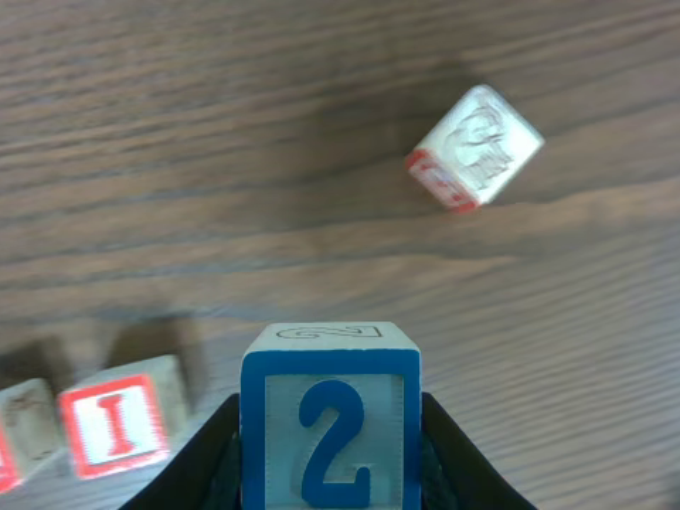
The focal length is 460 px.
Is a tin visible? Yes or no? no
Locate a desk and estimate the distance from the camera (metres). (293, 213), 0.18 metres
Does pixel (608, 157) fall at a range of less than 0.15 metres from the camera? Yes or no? no
